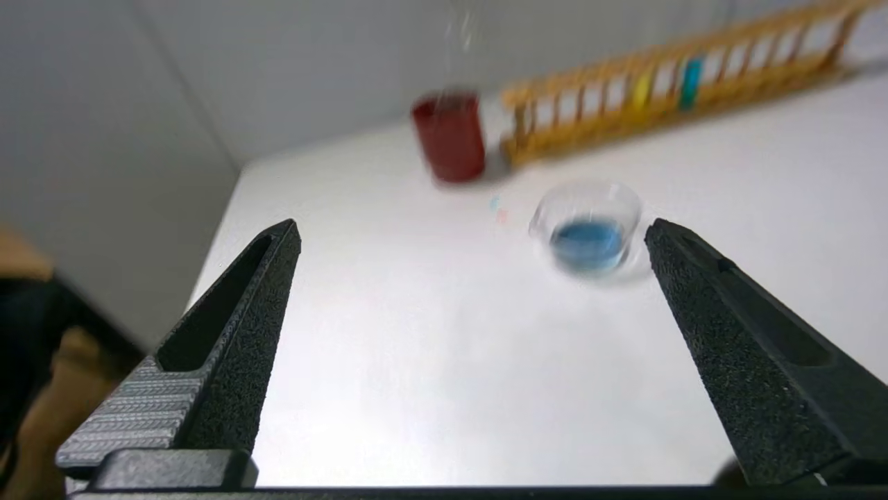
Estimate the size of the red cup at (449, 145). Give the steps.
True size ≈ 10.7 cm
Endpoints: (443, 92), (454, 181)
Apparent size = √((454 - 443)² + (181 - 92)²) = 90 px
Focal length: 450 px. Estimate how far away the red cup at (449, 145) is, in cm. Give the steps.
Distance = focal length × true size / apparent size = 450 × 10.7 / 90 = 53.5 cm
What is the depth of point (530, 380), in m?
0.326
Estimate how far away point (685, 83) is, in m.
0.502
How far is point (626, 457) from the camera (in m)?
0.272
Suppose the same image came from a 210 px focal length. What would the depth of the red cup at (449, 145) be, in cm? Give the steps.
Distance = focal length × true size / apparent size = 210 × 10.7 / 90 = 25.0 cm
